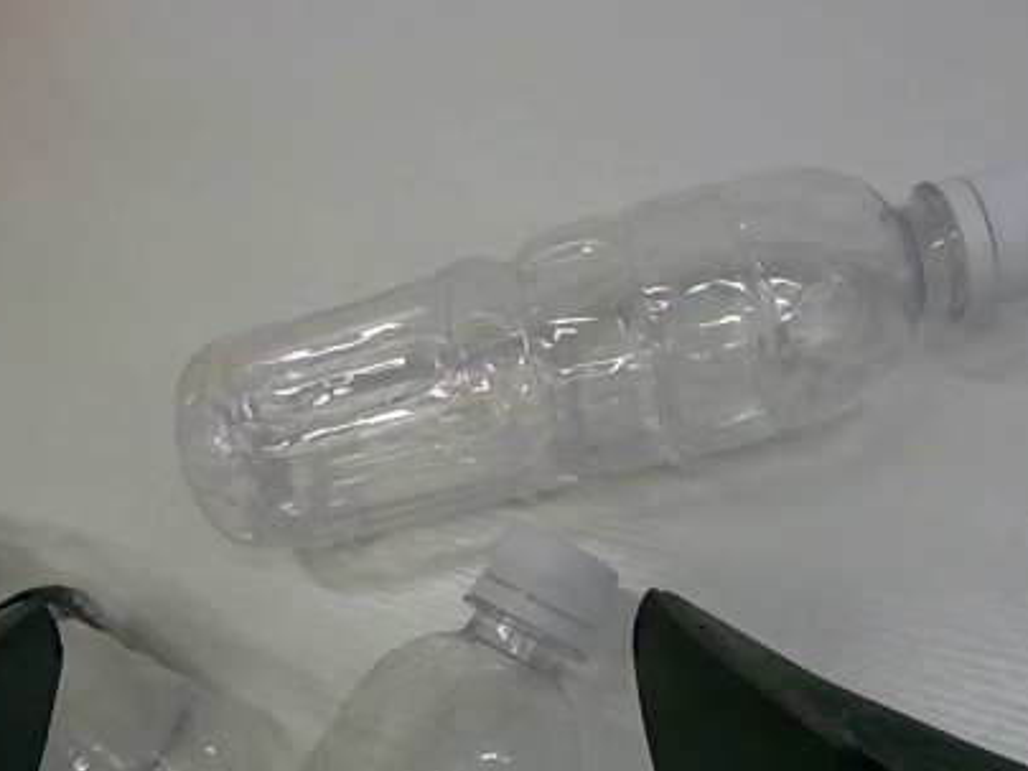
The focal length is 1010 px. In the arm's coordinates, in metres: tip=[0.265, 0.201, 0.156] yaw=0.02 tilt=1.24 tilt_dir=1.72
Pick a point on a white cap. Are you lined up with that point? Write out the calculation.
White cap: pixel (540, 581)
Where the gripper would land if it went straight down: (498, 699)
Offset right in the image: about 0.012 m
Offset up in the image: about 0.027 m
Image right, in the arm's axes = (cos(yaw), sin(yaw)) = (cos(0.02), sin(0.02)) = (1.000, 0.020)
Image up, in the arm's axes = (-sin(yaw), cos(yaw)) = (-0.020, 1.000)
Move = offset right * image right + offset up * image up = 0.012 * (1.000, 0.020) + 0.027 * (-0.020, 1.000) = (0.011, 0.027) m
Target = tip + move = (0.265, 0.201) + (0.011, 0.027) = (0.276, 0.228) m
Length of the move = sqrt(0.011^2 + 0.027^2) = 0.029 m
Lined up (within 0.02 m)? 0.029 >= 0.02, so no
